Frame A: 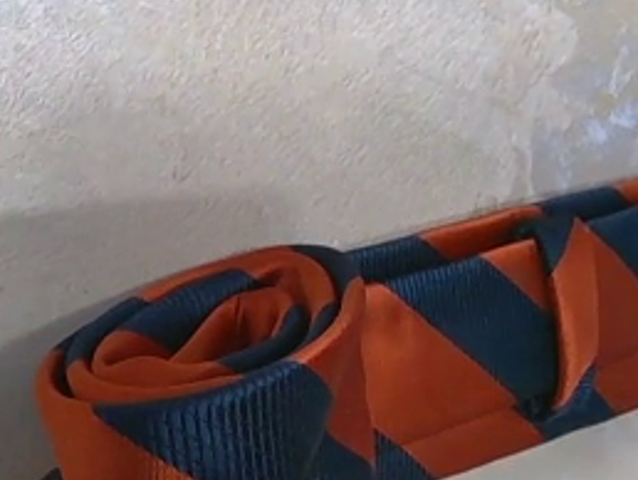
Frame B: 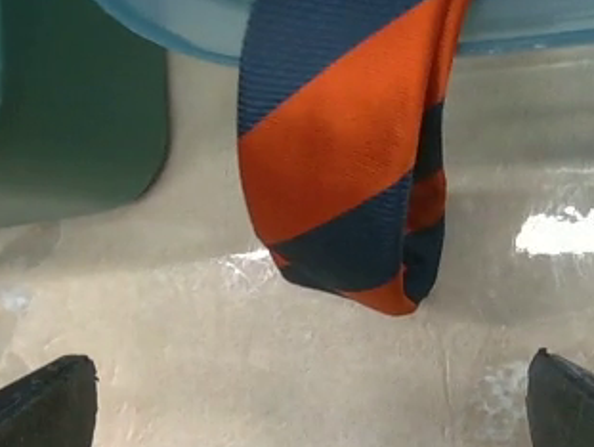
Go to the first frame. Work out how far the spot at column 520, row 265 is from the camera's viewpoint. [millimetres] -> 206
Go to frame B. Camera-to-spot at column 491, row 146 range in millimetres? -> 205
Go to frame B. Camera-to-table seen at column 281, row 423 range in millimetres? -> 220
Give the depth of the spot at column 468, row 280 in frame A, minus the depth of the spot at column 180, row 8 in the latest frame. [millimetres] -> 40
